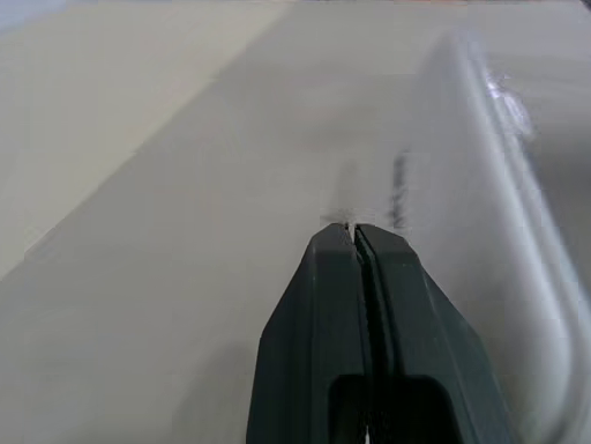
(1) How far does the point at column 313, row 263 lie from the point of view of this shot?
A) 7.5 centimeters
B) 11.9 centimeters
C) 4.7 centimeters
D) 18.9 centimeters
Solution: A)
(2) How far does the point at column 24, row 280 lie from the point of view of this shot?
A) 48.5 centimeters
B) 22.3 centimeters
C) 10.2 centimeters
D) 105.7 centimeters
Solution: B)
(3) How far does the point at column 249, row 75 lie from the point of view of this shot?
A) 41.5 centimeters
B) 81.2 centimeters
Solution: A)
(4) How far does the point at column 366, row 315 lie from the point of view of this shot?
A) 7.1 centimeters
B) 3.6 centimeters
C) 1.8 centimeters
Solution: A)
